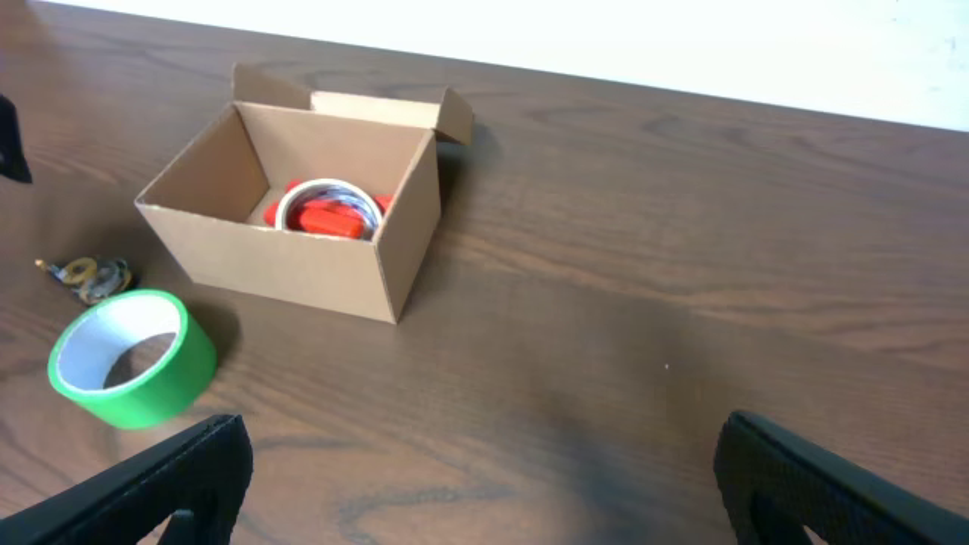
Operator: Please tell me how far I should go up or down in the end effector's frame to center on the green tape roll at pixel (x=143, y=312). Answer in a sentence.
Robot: Move the gripper 11.4 centimeters down.
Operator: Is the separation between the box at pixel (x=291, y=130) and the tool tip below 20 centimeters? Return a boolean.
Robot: False
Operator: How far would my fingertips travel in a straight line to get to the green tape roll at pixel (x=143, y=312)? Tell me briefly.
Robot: Looks like 38.1 centimeters.
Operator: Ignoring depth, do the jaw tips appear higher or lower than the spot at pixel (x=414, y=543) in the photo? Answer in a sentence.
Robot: The jaw tips are higher in the photo.
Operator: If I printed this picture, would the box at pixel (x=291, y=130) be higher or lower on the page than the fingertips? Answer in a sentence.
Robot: The box at pixel (x=291, y=130) is higher in the picture.
